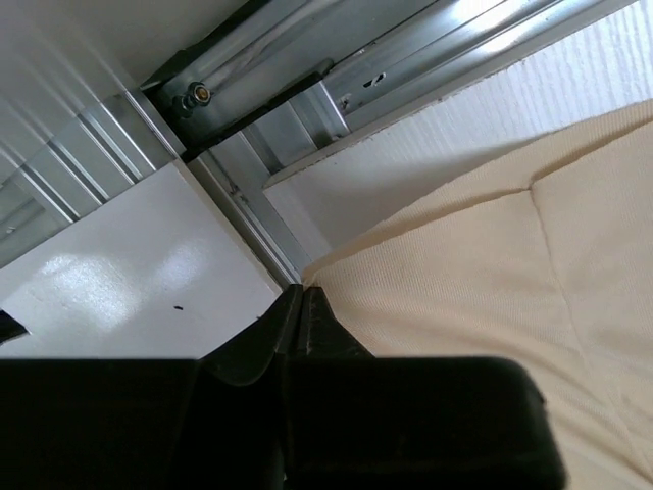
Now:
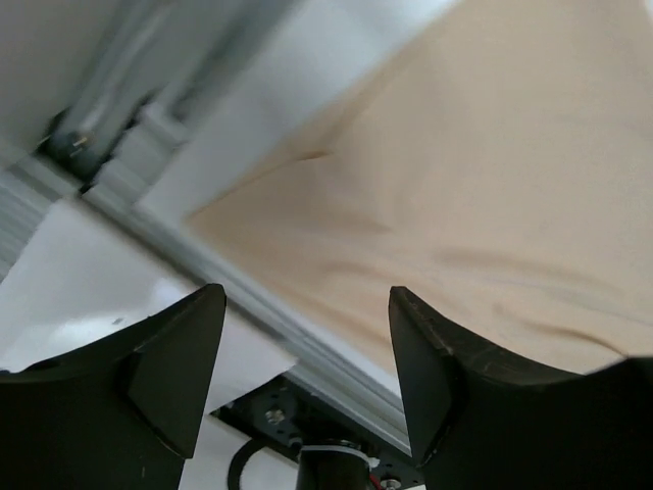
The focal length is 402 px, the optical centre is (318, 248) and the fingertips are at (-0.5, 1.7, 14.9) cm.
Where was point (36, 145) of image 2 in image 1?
[146, 83]
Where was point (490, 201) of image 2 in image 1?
out of view
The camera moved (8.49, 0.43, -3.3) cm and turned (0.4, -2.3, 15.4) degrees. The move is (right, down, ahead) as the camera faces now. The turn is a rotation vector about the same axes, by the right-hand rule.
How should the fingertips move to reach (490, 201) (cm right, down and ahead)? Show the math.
In image 1: out of view, so can't triangulate
Depth ≈ 20.4 cm
Right of the camera = (x - centre x) · depth / focal length = (490 - 318) · 20.4 / 402 = 8.7 cm
Down from the camera = (y - centre y) · depth / focal length = (201 - 248) · 20.4 / 402 = -2.4 cm
From the fingertips = (right, down, depth) - fingertips = (8.7, -2.4, 20.4) - (-0.5, 1.7, 14.9) = (9.2, -4.1, 5.5) cm
Between the fingers? no
